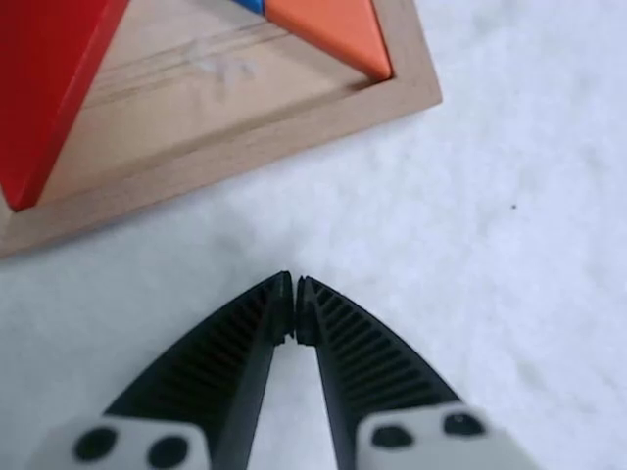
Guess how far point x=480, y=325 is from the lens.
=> I'd estimate 15.3 cm.
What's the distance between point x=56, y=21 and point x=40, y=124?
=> About 2.9 cm, straight-line.
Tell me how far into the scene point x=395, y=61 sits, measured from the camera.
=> It's roughly 13.0 cm from the lens.
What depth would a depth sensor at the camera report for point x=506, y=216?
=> It's roughly 15.3 cm from the lens.
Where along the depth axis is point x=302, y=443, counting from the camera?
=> Roughly 14.9 cm from the viewpoint.
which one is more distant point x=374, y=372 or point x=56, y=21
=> Point x=56, y=21 is further.
